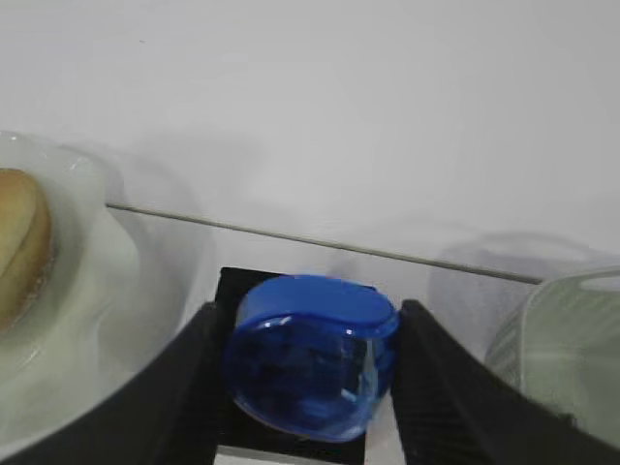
check: width of the blue pencil sharpener < 50 mm?
yes
How much distance lies between the plate at column 97, row 292 and the pen holder at column 230, row 285, point to point?
139 mm
